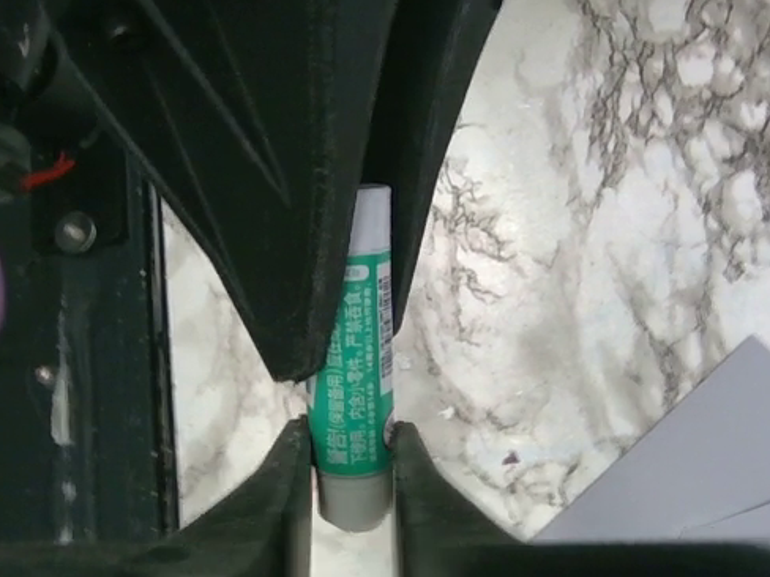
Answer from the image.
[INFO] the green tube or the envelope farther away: the envelope
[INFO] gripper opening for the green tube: 14 millimeters
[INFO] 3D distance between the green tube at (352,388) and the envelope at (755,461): 303 millimeters
